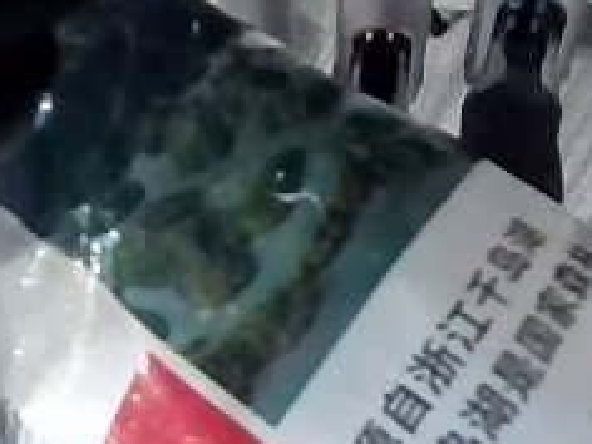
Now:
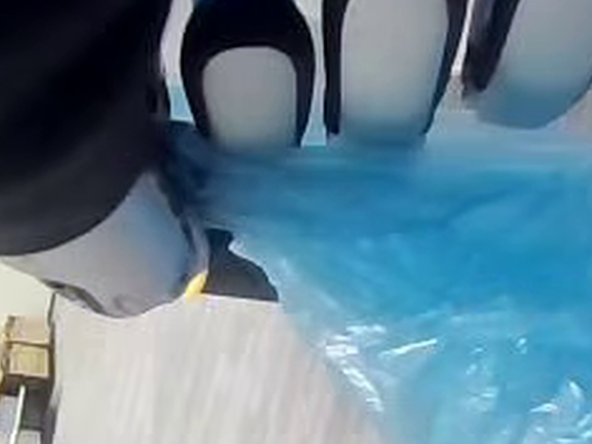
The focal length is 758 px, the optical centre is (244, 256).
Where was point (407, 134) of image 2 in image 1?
moved
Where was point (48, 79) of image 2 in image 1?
on the gripper
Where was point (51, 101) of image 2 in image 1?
on the gripper
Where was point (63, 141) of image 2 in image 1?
on the gripper
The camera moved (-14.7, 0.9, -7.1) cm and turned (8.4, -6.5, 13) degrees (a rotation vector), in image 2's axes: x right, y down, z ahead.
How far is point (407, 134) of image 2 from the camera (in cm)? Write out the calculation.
Match in image 1: it moved, so can't triangulate
Estimated depth ≈ 11.1 cm
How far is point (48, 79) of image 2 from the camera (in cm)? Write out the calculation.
Match in image 1: it moves with the camera, so can't triangulate
Estimated depth ≈ 6.7 cm
